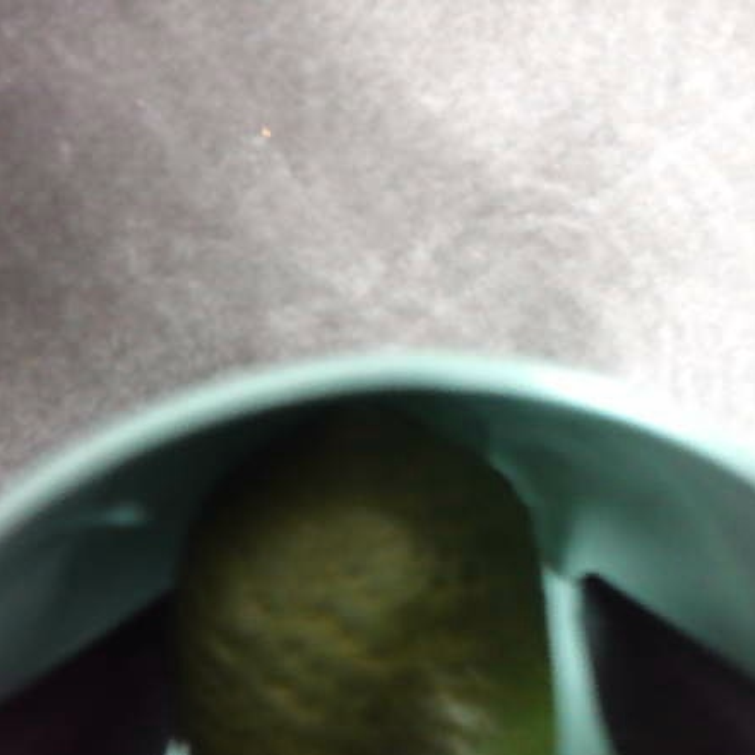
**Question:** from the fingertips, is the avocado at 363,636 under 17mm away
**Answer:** no

